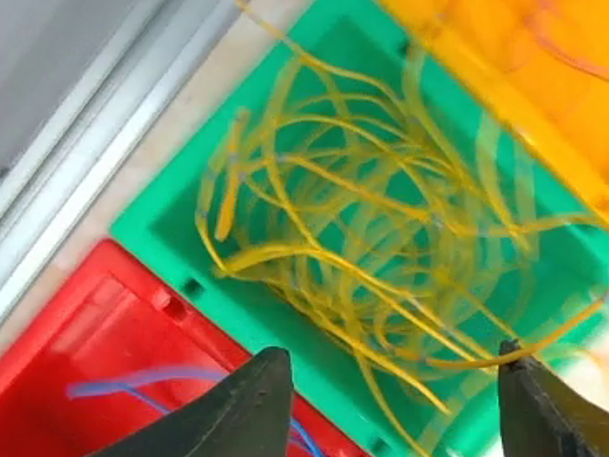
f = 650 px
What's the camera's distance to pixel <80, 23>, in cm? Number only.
32.6

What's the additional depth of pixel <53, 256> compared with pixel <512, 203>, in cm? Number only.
9.2

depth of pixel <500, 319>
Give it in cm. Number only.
29.6

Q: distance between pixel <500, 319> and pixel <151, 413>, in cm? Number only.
17.2

